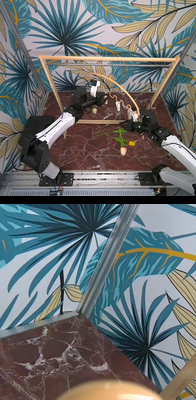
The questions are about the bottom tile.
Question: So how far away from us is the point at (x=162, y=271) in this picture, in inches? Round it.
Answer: Maybe 27 in.

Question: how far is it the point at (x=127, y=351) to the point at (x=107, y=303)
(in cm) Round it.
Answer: About 18 cm, straight-line.

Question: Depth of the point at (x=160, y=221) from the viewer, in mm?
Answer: It's 681 mm away.

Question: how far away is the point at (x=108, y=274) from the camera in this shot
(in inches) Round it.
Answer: It's 32 in away.

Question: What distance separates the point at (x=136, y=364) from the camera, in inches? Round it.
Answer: Somewhere near 31 in.

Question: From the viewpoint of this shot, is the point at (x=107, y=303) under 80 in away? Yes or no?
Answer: Yes

